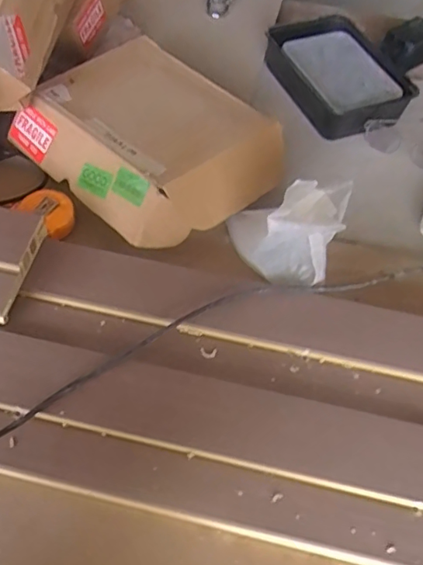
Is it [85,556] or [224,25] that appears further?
[224,25]

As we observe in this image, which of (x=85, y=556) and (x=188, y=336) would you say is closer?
(x=85, y=556)

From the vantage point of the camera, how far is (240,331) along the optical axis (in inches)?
21.95

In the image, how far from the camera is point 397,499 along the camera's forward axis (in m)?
0.475

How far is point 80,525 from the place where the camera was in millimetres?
455

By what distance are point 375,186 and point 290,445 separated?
16.18 inches

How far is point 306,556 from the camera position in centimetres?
45.4

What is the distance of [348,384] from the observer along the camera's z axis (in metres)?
0.537

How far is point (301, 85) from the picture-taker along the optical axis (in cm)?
79.3

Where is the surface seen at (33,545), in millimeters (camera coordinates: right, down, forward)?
(-148, 219, 447)

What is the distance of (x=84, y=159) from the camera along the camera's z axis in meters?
0.631

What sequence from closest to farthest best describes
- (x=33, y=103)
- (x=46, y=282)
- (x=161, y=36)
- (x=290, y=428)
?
(x=290, y=428) < (x=46, y=282) < (x=33, y=103) < (x=161, y=36)

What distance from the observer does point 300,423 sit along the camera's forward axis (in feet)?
1.643

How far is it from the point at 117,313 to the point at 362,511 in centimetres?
28.7

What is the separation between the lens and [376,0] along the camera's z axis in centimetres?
206.9

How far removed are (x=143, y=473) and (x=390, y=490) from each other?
0.692 ft

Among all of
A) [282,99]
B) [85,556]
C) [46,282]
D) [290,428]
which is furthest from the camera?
[282,99]

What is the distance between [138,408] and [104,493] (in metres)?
0.076

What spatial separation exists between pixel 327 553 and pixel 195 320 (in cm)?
23.3

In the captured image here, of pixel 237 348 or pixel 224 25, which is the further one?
pixel 224 25

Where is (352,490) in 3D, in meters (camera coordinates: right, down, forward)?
(0.120, 0.177, 0.475)

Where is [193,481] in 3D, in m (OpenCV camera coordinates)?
(-0.016, 0.171, 0.469)

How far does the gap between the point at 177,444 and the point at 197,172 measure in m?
0.294
